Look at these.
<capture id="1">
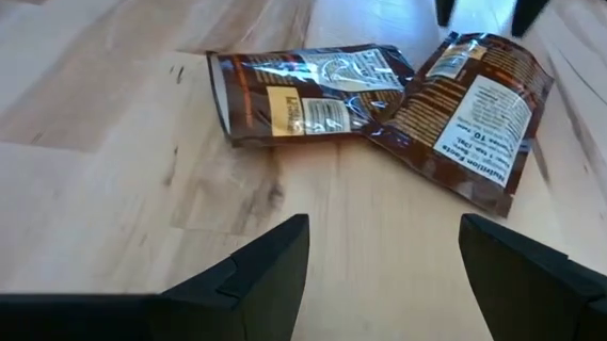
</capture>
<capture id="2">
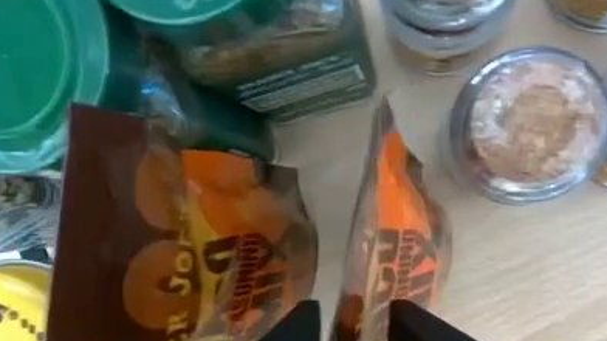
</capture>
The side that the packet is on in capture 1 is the right.
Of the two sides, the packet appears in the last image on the left.
